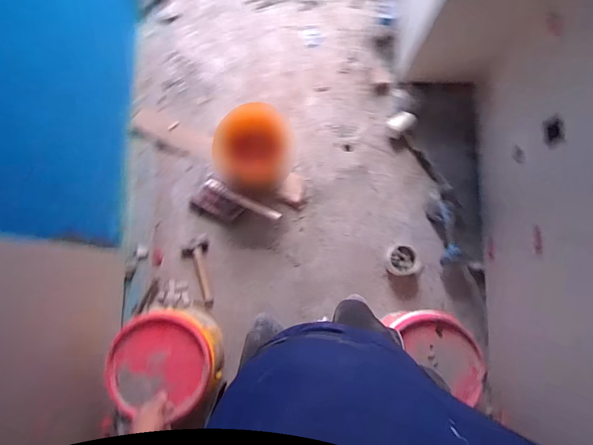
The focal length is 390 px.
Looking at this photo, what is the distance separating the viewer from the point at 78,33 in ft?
4.75

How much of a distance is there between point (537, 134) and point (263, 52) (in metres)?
1.12

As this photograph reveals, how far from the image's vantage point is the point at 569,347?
3.297ft

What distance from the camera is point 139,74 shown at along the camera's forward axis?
1.61m

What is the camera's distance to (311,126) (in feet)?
5.30

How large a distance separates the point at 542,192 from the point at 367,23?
3.419 ft

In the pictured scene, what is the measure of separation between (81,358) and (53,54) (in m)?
1.14

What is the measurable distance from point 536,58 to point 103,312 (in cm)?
186.4

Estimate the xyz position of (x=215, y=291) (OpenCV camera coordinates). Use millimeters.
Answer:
(-313, 269, 1528)

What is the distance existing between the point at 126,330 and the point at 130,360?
3.53 inches

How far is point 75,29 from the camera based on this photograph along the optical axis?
4.703ft

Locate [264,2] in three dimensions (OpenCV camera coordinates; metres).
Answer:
(-0.140, -0.973, 1.742)

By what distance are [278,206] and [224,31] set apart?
826 mm

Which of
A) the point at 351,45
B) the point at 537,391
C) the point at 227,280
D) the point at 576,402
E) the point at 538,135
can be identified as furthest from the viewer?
the point at 351,45

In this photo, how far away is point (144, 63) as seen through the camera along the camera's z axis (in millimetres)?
1637

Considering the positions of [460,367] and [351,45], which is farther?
[351,45]

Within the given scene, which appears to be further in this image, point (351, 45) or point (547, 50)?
point (351, 45)

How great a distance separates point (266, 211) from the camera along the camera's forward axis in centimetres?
153.1

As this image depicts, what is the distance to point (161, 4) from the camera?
67.59 inches

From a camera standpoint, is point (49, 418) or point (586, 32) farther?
point (49, 418)

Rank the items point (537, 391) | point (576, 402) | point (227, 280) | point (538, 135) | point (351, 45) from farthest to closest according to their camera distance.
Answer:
point (351, 45) → point (227, 280) → point (538, 135) → point (537, 391) → point (576, 402)

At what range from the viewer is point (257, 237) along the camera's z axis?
1.55 m

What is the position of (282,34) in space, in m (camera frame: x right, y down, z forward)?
(-0.060, -0.821, 1.719)
